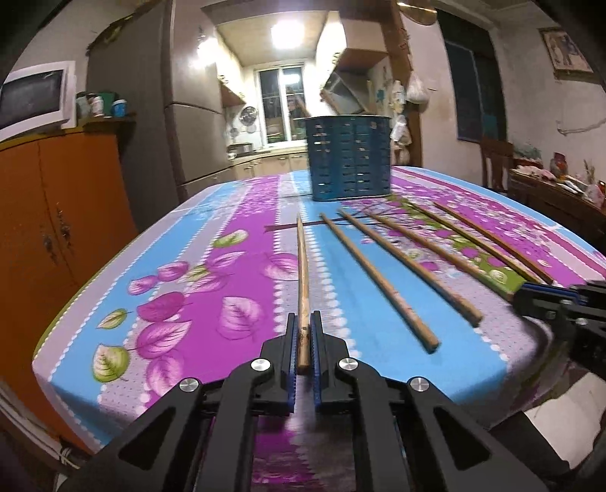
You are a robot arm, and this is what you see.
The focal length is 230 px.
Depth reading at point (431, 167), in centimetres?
Roughly 143.4 centimetres.
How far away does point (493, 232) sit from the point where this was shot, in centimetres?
Roughly 22.0 centimetres.
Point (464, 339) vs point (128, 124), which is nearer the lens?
Point (464, 339).
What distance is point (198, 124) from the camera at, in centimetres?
Roughly 88.2 centimetres.
